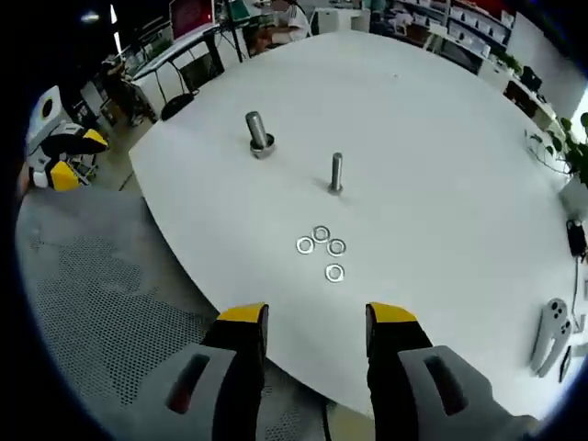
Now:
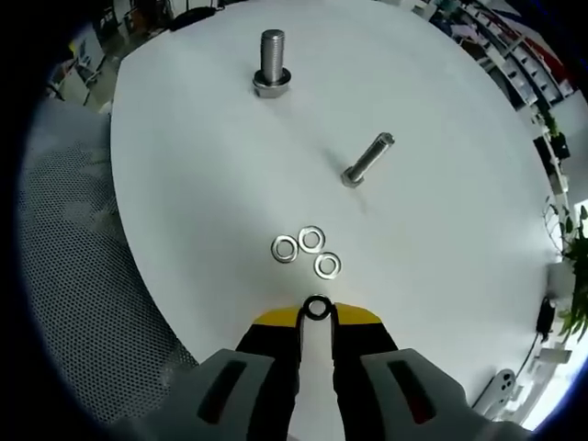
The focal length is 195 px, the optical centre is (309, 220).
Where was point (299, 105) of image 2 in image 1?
[286, 154]
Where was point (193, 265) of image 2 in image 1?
[246, 275]
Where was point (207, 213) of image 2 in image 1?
[248, 239]
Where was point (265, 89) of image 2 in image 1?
[261, 152]
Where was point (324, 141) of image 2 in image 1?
[310, 172]
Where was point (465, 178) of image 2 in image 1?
[426, 154]
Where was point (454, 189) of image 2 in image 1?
[418, 167]
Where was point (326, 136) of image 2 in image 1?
[310, 169]
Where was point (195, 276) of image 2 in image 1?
[249, 281]
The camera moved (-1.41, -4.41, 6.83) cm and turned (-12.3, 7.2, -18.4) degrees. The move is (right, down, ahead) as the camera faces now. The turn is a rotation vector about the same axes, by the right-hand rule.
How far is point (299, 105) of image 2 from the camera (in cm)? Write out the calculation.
Same point in image 1: (286, 154)
Lens distortion: too large to triangulate
Estimated depth ≈ 16.2 cm
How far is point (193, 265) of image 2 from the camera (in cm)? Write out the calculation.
Same point in image 1: (246, 275)
Lens distortion: too large to triangulate
Estimated depth ≈ 12.4 cm
